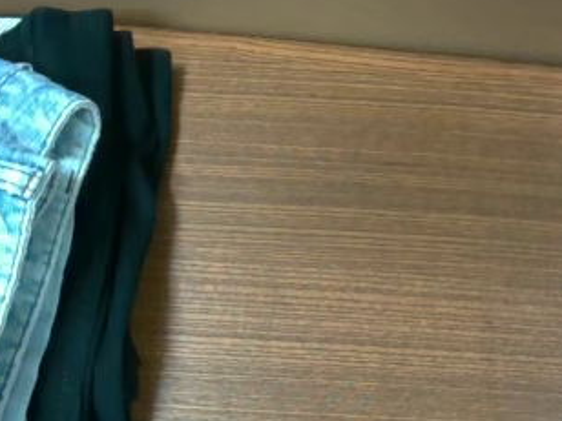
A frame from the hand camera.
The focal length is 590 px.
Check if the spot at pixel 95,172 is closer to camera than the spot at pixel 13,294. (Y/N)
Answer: N
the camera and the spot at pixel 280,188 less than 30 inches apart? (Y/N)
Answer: Y
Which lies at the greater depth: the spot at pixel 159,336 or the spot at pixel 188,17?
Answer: spot at pixel 188,17
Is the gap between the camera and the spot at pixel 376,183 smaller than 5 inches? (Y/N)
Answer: N
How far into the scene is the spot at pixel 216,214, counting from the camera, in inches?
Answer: 12.5
